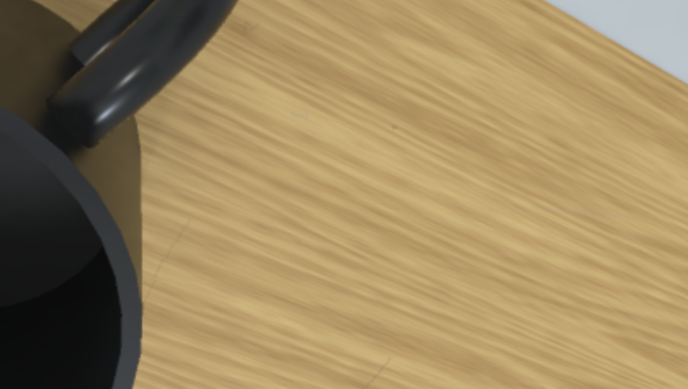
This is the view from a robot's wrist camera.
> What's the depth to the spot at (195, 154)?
8.2 inches
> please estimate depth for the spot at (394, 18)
8.2 inches
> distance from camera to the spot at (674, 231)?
9.6 inches
